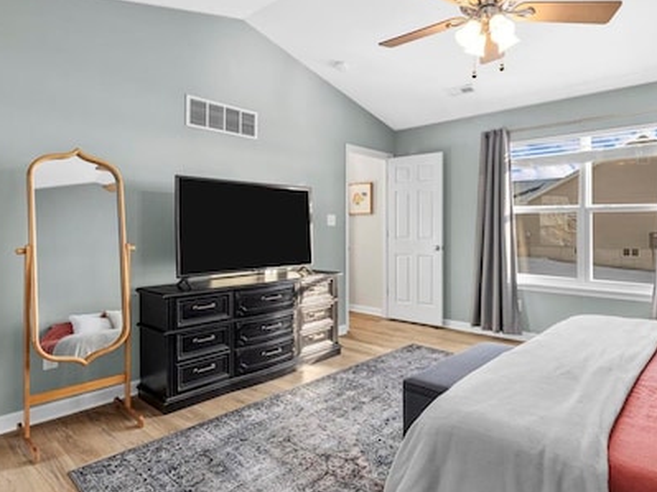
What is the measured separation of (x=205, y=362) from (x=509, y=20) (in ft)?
9.36

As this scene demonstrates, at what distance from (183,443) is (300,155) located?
283 centimetres

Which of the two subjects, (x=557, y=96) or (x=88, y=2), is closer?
(x=88, y=2)

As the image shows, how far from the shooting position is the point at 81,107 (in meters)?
3.07

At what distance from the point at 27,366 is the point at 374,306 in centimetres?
412

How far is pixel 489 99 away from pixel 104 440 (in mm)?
4367

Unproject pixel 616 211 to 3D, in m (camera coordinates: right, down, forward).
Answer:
(2.78, -0.33, 3.83)

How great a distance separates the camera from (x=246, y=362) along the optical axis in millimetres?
3433

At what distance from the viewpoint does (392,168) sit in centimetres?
544

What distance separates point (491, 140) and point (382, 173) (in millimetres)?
1731

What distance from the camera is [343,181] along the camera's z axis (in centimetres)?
489

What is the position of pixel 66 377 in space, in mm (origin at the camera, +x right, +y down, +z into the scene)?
(-1730, 874, 3140)

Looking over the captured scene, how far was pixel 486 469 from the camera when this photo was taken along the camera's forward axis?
1.28 meters

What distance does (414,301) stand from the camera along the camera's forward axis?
17.4 feet

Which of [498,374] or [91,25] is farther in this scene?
[91,25]

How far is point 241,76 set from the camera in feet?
12.8

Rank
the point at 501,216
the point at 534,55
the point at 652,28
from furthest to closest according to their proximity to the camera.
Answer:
the point at 501,216 > the point at 534,55 > the point at 652,28

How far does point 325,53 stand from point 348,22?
616 mm

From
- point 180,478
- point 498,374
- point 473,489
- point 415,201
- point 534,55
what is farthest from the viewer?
point 415,201

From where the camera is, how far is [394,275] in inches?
217

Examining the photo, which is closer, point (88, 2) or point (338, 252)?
point (88, 2)

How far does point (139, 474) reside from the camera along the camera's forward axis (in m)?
2.32

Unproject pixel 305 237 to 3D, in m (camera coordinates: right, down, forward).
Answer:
(-0.19, -0.09, 4.10)
